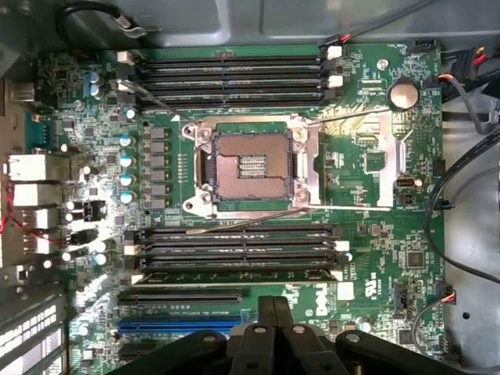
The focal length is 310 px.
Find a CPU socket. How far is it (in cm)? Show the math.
Position in the image: (244, 166)
Edges: (194, 168), (312, 165)
Size in the image = √((312 - 194)² + (168 - 165)²) = 118 px
Physical size ≈ 8.6 cm
Distance from the camera = focal length × physical size / size in the image = 310 × 8.6 / 118 = 22.6 cm
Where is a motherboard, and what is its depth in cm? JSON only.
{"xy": [212, 189], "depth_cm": 22.9}
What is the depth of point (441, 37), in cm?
22.1
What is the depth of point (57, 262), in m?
0.229
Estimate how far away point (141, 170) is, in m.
0.232
